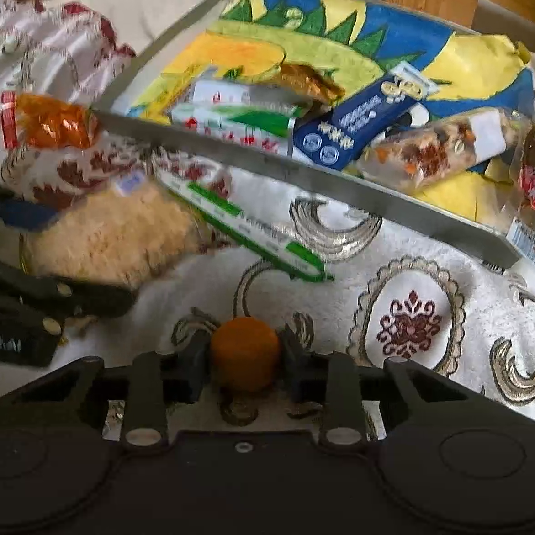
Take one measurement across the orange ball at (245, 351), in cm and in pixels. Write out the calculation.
Physical size ≈ 3.0 cm
Opposite edges: (245, 316), (245, 392)
Apparent size = 392 - 316 = 76 px
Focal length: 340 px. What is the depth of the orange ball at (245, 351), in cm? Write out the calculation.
Depth = focal length * physical size / apparent size = 340 * 3.0 / 76 = 13.4 cm
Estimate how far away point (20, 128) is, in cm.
25.7
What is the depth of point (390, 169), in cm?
18.3
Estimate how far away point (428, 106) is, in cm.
23.9
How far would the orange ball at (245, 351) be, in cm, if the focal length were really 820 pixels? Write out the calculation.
Depth = focal length * physical size / apparent size = 820 * 3.0 / 76 = 32.4 cm
